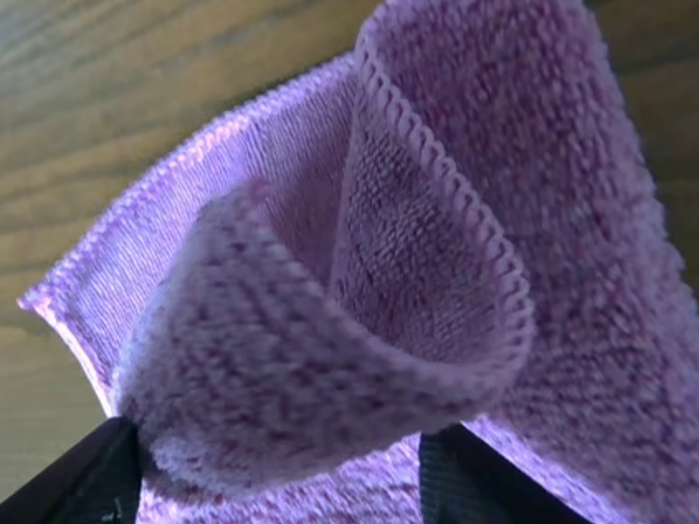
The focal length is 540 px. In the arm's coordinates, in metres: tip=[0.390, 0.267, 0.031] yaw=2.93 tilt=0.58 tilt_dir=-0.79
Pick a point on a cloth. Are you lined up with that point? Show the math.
Cloth: pixel (382, 271)
Spot straight below the gripper: (271, 459)
Offset right in the image ≈ 0.012 m
Offset up in the image ≈ 0.032 m
Image right, in the arm's axes = (cos(yaw), sin(yaw)) = (cos(2.93), sin(2.93)) = (-0.978, 0.210)
Image up, in the arm's axes = (-sin(yaw), cos(yaw)) = (-0.210, -0.978)
Move = offset right × image right + offset up × image up = 0.012 × (-0.978, 0.210) + 0.032 × (-0.210, -0.978) = (-0.018, -0.029) m
Goal = tip + move = (0.390, 0.267) + (-0.018, -0.029) = (0.372, 0.238) m
Length of the move = √((-0.018)² + (-0.029)²) = 0.034 m
Lined up (within 0.02 m)? 0.034 ≥ 0.02, so no
